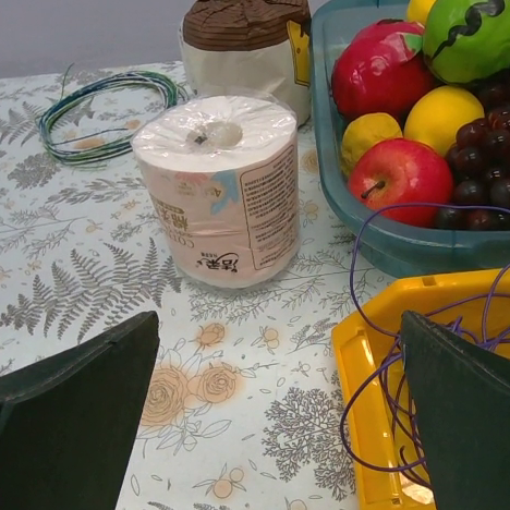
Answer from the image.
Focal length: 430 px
(1) Estimate the paper roll at pixel 217,158's real width, not how big it looks in the image. (Unit: meters)
Solution: 0.102 metres.
(2) I want to know how far the paper roll at pixel 217,158 is from the camera. (Unit: meters)
Solution: 0.265 metres.
(3) Looking at this photo, what's the depth of the yellow bin at pixel 362,348? (Unit: meters)
Solution: 0.257 metres.
